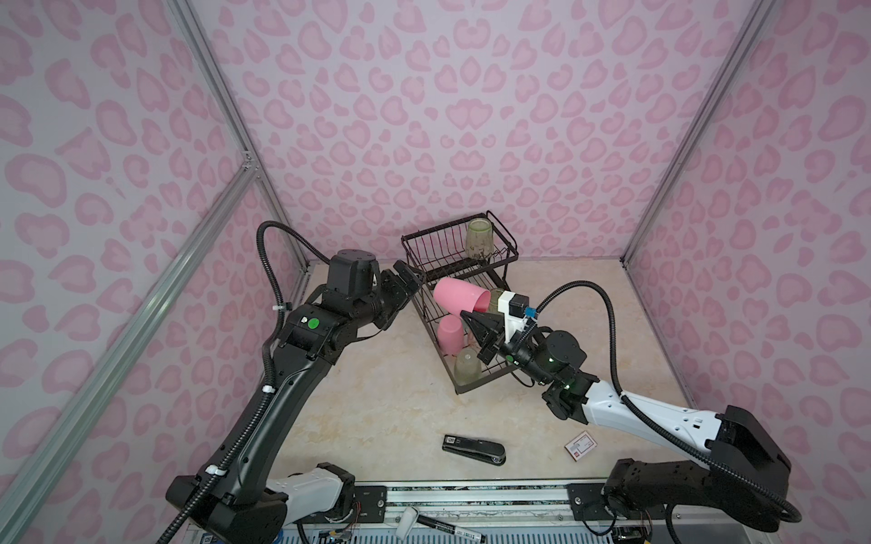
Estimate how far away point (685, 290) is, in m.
0.991
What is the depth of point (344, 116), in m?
0.886
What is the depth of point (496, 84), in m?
0.834
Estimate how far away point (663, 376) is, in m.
0.953
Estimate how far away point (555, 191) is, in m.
1.062
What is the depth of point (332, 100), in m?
0.856
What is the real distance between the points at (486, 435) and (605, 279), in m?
0.711
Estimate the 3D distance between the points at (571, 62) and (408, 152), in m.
0.460
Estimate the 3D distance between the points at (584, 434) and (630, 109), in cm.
83.0
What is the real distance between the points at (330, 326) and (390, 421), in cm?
50.9
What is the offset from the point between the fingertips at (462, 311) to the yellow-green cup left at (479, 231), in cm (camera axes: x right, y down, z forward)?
5.7, -20.0, 23.9
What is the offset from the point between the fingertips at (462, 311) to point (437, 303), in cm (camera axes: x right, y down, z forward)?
-5.1, -1.3, 5.4
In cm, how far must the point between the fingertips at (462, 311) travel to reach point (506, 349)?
11.5
